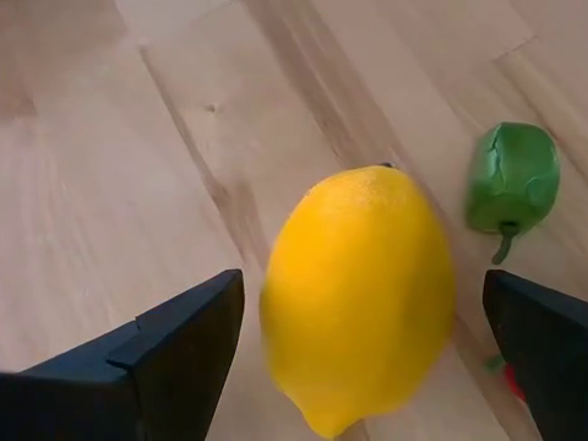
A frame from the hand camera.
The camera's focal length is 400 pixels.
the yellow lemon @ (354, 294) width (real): 4.9 cm
